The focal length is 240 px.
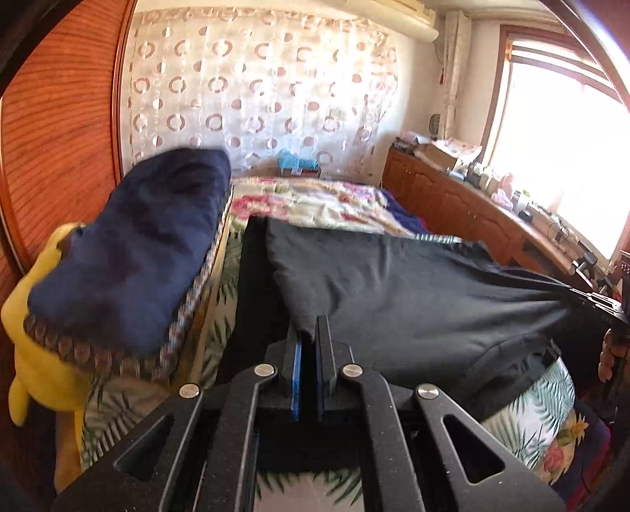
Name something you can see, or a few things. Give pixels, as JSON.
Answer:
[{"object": "wooden wardrobe", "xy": [55, 130]}, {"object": "bed", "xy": [543, 410]}, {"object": "yellow plush toy", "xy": [36, 355]}, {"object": "black garment", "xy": [414, 299]}]

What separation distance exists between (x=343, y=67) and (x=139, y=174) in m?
2.025

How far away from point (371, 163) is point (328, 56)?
3.548 feet

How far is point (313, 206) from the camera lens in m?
1.117

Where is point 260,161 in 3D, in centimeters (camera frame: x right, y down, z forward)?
(-40.2, -86.5, 188.2)

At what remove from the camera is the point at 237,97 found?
1484 mm

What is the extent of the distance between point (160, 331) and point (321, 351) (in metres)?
0.119

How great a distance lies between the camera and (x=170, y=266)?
0.178 metres

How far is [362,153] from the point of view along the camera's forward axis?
2023 millimetres

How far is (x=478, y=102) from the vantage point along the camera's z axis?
1351 millimetres

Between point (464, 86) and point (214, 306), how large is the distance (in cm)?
253.5

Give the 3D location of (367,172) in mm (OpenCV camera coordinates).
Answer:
(551, -879, 2146)

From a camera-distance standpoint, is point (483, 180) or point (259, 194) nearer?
point (259, 194)

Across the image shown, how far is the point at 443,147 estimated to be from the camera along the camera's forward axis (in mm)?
1610

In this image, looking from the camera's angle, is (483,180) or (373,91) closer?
(483,180)

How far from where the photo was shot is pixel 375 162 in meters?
2.106

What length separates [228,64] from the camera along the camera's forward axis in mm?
1285

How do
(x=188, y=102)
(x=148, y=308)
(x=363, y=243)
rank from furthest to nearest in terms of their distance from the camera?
1. (x=188, y=102)
2. (x=363, y=243)
3. (x=148, y=308)
